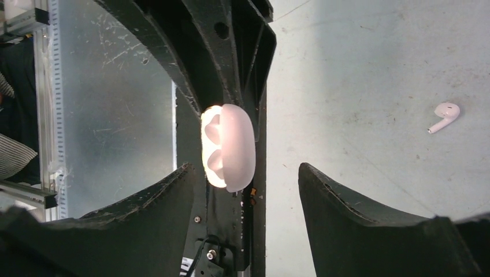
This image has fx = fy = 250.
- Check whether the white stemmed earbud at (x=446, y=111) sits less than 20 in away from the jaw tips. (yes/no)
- Yes.
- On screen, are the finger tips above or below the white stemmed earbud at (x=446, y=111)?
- Below.
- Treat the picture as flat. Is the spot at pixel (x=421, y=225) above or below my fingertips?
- Below.
